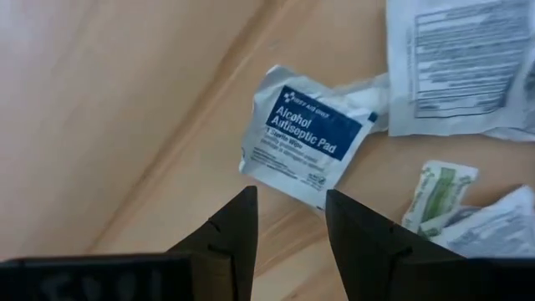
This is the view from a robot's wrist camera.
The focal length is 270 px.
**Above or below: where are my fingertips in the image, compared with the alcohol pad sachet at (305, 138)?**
below

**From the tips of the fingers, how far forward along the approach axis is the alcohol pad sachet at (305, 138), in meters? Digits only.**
0.015

